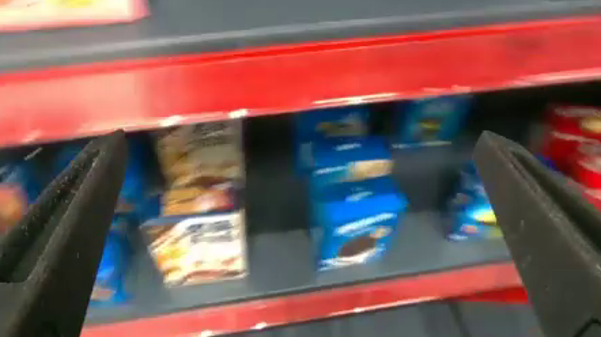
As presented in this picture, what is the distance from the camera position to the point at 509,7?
0.808ft

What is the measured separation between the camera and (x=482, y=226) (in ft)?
1.97

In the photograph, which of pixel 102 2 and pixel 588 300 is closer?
pixel 588 300

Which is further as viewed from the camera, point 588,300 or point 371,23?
point 371,23

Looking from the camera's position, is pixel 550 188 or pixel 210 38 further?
pixel 210 38

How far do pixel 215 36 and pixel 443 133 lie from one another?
0.56m

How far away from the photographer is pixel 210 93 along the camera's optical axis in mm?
209

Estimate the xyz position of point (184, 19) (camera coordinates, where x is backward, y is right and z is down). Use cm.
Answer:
(-22.4, -5.9, -7.5)

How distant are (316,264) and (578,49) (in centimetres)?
40.0

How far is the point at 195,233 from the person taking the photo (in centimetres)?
46.5

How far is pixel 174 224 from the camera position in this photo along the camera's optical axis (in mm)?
451

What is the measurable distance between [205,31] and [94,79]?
0.06m

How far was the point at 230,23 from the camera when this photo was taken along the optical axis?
224mm

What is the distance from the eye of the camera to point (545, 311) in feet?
0.32

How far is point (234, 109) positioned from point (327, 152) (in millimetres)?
327

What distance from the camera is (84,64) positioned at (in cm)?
20.4

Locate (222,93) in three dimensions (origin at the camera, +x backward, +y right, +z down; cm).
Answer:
(-21.0, -3.7, -3.5)

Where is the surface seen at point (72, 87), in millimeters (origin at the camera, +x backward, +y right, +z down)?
(-199, -104, -37)

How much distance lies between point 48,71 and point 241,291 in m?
0.41

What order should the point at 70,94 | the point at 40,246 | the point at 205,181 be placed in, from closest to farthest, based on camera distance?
the point at 40,246
the point at 70,94
the point at 205,181

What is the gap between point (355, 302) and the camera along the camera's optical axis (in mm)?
604

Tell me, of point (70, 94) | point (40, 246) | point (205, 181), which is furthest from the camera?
point (205, 181)

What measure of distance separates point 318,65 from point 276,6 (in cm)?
4.9
